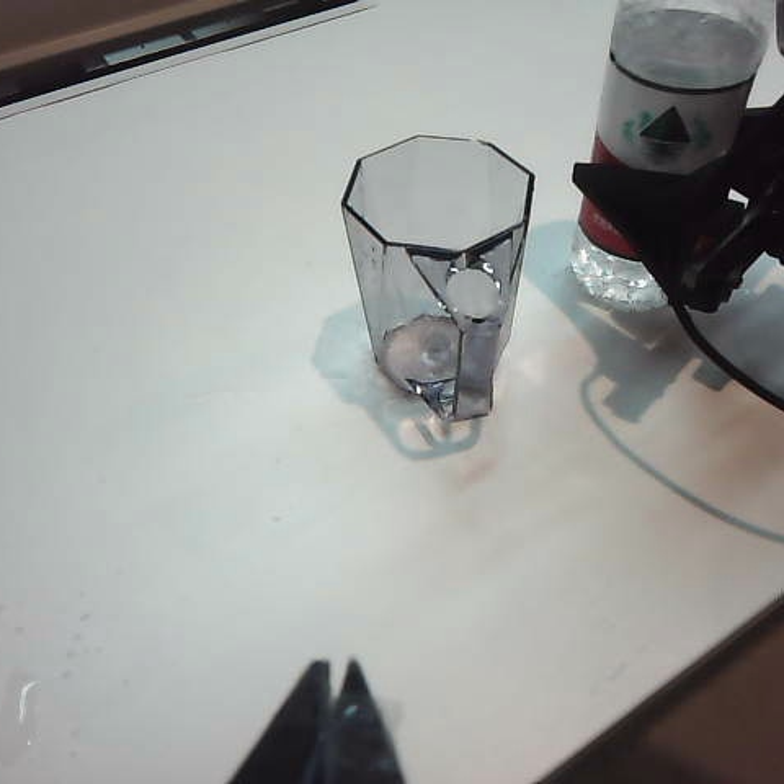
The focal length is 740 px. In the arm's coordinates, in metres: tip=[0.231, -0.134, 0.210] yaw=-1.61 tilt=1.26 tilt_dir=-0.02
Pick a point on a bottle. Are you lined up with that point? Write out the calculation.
Bottle: pixel (685, 57)
Going straight down, the gripper lands: below the picture
Error right in the picture ≈ 0.118 m
Error up in the picture ≈ 0.276 m
Picture right, in the arm's axes = (cos(yaw), sin(yaw)) = (cos(-1.61), sin(-1.61)) = (-0.039, -0.999)
Picture up, in the arm's axes = (-sin(yaw), cos(yaw)) = (0.999, -0.039)
Move = error right × picture right + error up × picture up = 0.118 × (-0.039, -0.999) + 0.276 × (0.999, -0.039) = (0.271, -0.129) m
Goal = tip + move = (0.231, -0.134) + (0.271, -0.129) = (0.502, -0.263) m
Length of the move = √(0.271² + (-0.129)²) = 0.300 m
Lined up (within 0.02 m)? 0.300 ≥ 0.02, so no
